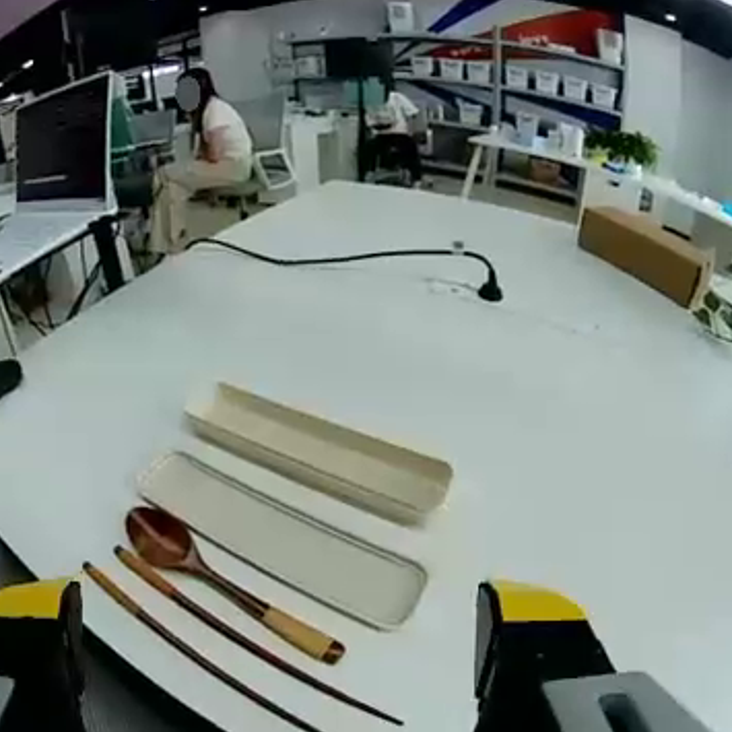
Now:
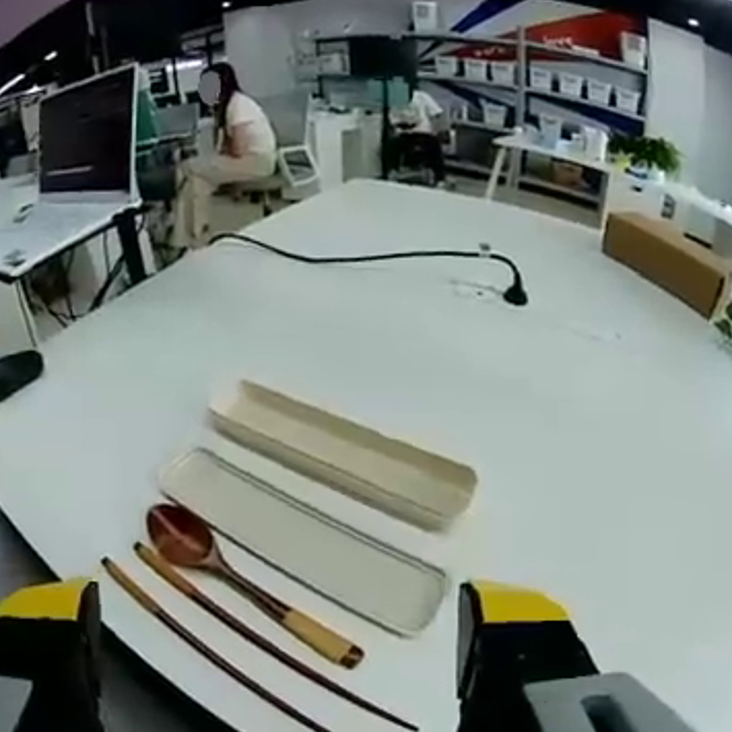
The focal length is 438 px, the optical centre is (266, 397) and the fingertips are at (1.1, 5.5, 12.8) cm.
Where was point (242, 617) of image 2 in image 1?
[221, 616]
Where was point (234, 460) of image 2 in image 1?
[211, 462]
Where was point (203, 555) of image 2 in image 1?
[182, 556]
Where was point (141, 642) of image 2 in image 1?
[122, 643]
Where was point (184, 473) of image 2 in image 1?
[162, 475]
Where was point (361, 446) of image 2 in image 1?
[339, 445]
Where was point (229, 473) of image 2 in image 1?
[207, 475]
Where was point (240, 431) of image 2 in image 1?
[219, 434]
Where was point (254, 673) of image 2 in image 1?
[235, 670]
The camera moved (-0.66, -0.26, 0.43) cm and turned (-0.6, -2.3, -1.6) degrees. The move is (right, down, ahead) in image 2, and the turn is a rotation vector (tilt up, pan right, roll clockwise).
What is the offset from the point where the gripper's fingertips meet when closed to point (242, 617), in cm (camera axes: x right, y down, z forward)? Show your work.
Same point in image 1: (221, 616)
Lens distortion: too large to triangulate
Depth ≈ 26.5 cm
Right of the camera ≈ -1.6 cm
Down from the camera ≈ 14.7 cm
Offset = (right, down, depth) − fingertips = (-1.6, 14.7, 26.5) − (1.1, 5.5, 12.8) = (-2.7, 9.2, 13.7) cm
Would closing now pinch that exact spot? no
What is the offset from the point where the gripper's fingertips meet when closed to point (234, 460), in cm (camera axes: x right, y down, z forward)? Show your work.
Same point in image 1: (211, 462)
Lens distortion: small
With the camera's turn undone = (211, 462) rotated by (0.6, 2.3, 1.6) degrees = (227, 456)
Shift in x = 227 − 234 = -7 px, too small to triangulate
Depth ≈ 37.5 cm
Right of the camera = (x − centre x) × depth / focal length = (234 − 266) × 37.5 / 438 = -2.7 cm
Down from the camera = (y − centre y) × depth / focal length = (460 − 397) × 37.5 / 438 = 5.4 cm
Offset = (right, down, depth) − fingertips = (-2.7, 5.4, 37.5) − (1.1, 5.5, 12.8) = (-3.8, -0.1, 24.7) cm
Would closing now pinch that exact spot? no
